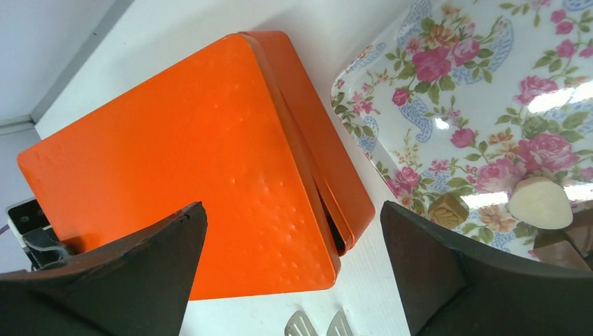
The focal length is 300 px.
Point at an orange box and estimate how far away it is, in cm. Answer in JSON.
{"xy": [217, 136], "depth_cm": 22.7}
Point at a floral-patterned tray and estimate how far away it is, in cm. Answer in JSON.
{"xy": [462, 101], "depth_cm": 20.9}
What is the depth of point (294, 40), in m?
0.265
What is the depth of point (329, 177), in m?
0.244
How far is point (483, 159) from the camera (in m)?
0.215
